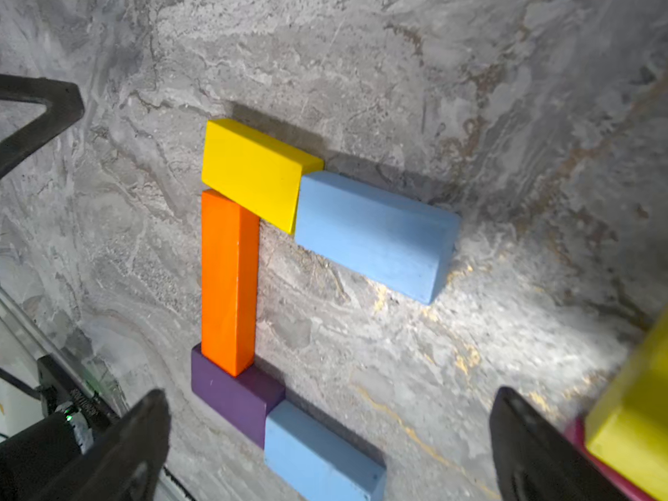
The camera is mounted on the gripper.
how far is the purple block @ x=244, y=396 off the gripper centerline, left or right? 1.9 inches to the left
how far is the long orange block @ x=229, y=223 off the gripper centerline, left or right? 2.0 inches to the left
how far is the yellow block @ x=255, y=169 off the gripper centerline, left or right? 1.4 inches to the left
Is moving up or moving down in the wrist cam view what aims the gripper at the teal block @ x=337, y=477? down
gripper cam: up or down to line up with the yellow block @ x=255, y=169? up
how far is the yellow block @ x=255, y=169 in front of gripper along the direction its pointing 3.5 inches
